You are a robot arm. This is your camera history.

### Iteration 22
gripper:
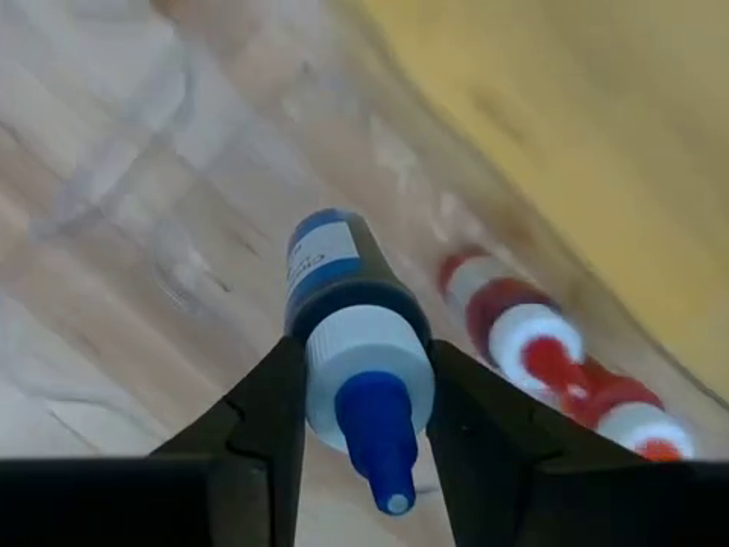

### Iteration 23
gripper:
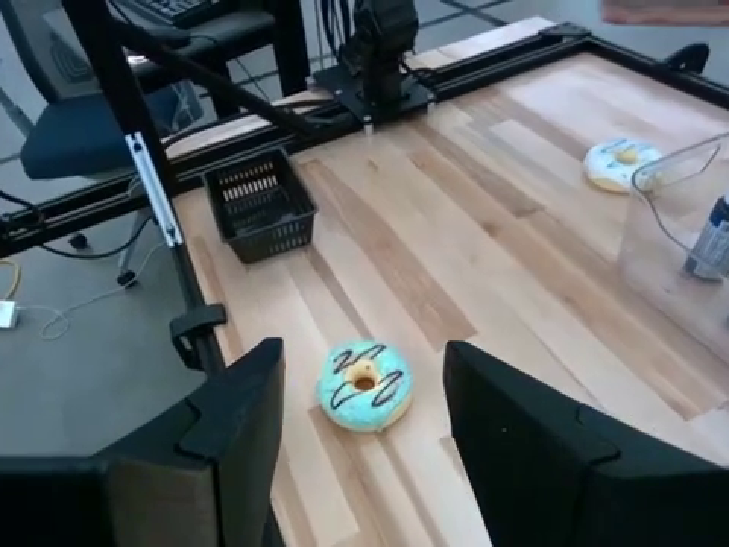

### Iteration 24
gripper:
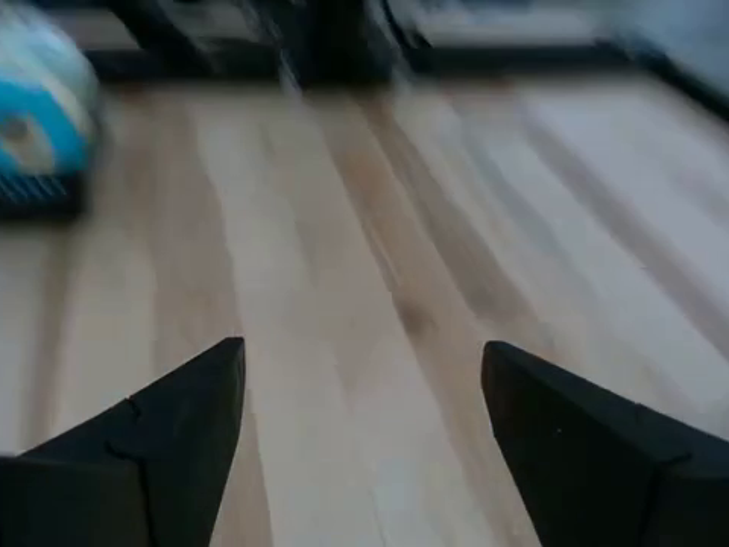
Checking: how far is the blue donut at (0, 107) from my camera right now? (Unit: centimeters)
25.9
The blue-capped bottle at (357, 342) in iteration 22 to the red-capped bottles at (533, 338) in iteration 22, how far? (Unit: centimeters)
10.1
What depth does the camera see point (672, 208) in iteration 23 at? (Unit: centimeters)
57.5
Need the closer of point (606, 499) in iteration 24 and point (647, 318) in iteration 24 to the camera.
point (606, 499) in iteration 24
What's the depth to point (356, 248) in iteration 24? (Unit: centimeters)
31.2
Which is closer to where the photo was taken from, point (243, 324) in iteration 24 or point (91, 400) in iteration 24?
point (91, 400) in iteration 24
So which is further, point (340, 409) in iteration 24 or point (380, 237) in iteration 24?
point (380, 237) in iteration 24
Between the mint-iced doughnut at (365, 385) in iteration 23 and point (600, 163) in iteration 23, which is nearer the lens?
mint-iced doughnut at (365, 385) in iteration 23
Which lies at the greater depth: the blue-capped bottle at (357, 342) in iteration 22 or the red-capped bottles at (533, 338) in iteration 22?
red-capped bottles
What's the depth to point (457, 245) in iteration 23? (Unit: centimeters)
56.8
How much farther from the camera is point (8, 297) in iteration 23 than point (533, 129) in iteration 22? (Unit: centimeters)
166.7
